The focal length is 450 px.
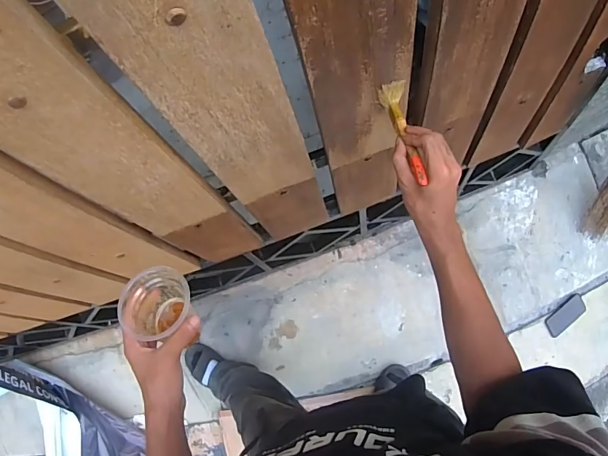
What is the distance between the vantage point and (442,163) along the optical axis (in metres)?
0.509

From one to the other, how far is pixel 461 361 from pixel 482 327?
0.048 m

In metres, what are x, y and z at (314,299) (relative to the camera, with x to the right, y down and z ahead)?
(0.035, 0.231, 1.443)

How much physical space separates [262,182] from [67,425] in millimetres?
1360

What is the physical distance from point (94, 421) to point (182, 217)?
1145 mm

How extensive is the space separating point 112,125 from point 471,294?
1.434 feet

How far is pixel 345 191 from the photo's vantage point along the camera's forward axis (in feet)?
2.998

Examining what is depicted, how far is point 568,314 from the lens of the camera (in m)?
1.352

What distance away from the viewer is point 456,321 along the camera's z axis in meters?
0.479

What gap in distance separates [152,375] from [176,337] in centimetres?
5.2

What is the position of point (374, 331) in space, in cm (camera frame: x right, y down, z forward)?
(22.9, 32.9, 139.9)

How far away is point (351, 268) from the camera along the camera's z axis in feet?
4.716

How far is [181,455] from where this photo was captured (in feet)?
1.438

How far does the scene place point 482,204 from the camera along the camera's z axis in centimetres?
142.0

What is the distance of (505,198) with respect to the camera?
1.412 metres

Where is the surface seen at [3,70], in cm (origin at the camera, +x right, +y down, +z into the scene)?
(-25.5, -13.5, 30.3)

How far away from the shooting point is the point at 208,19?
35.5 cm
